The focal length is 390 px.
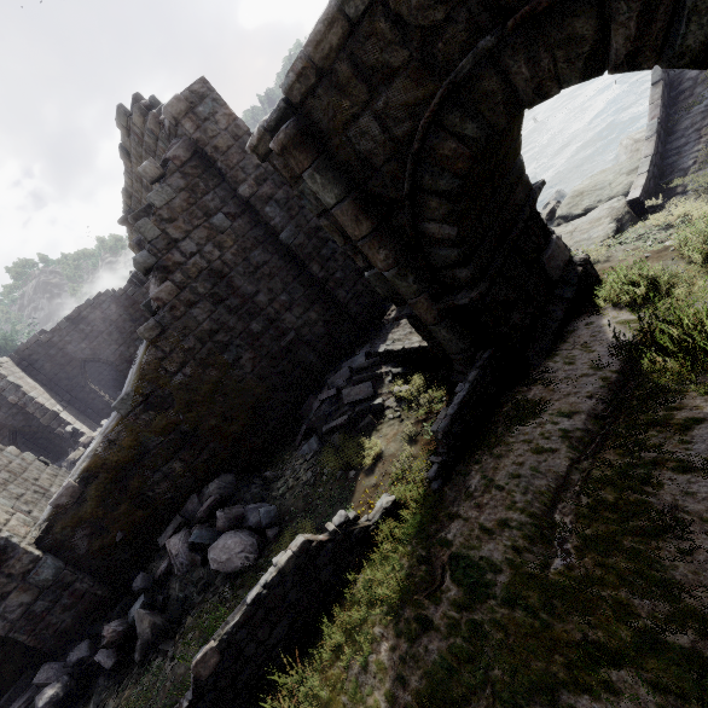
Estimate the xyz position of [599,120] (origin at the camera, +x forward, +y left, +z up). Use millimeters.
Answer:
(20570, -13346, 12699)

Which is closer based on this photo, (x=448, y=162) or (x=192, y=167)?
(x=448, y=162)

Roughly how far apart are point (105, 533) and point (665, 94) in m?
18.9

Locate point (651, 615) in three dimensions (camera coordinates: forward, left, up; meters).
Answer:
(2.99, -2.31, -2.03)

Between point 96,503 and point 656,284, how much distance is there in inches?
451

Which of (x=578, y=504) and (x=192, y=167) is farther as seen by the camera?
(x=192, y=167)

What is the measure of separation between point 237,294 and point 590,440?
818 cm

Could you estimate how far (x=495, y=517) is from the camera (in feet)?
14.7

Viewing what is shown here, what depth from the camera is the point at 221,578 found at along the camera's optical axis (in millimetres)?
7092

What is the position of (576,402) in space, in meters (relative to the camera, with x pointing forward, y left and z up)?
(5.19, -3.02, -0.66)

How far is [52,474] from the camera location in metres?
12.7

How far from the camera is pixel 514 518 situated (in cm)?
433

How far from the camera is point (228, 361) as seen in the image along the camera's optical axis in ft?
31.8

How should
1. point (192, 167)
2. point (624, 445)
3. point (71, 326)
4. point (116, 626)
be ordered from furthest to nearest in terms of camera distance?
point (71, 326) → point (192, 167) → point (116, 626) → point (624, 445)

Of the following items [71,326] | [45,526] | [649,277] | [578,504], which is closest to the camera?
[578,504]

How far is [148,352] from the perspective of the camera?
8.86 m

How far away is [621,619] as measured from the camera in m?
3.04

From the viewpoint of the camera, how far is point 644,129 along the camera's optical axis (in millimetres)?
13484

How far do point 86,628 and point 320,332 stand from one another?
810cm

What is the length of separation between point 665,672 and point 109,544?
942 centimetres

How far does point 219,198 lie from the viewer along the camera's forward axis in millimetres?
9547

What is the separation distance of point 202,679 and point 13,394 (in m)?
21.1

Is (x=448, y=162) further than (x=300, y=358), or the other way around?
(x=300, y=358)
